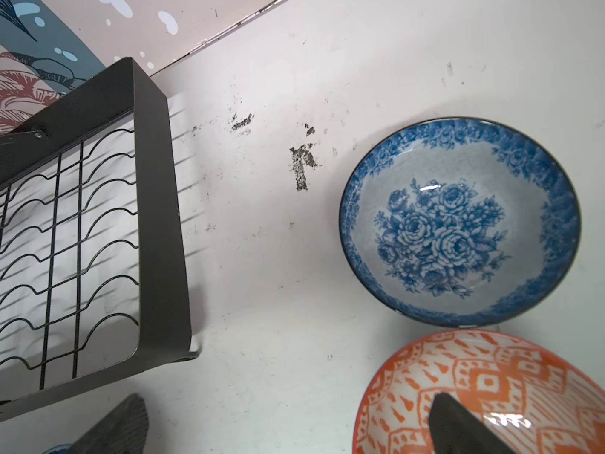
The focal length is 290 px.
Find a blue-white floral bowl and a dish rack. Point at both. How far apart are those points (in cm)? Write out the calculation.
Blue-white floral bowl: at (459, 214), depth ≈ 19.9 cm
Dish rack: at (36, 289), depth ≈ 30.2 cm
Gap in the image plane ≈ 39.0 cm
Depth gap = 30.2 - 19.9 = 10.3 cm
Distance = √(gap in the image plane² + depth gap²) = √(39.0² + 10.3²) = 40.3 cm
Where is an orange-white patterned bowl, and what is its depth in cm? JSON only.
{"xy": [534, 399], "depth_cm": 14.7}
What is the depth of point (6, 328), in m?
0.30
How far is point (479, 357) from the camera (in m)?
0.15
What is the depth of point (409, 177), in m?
0.21
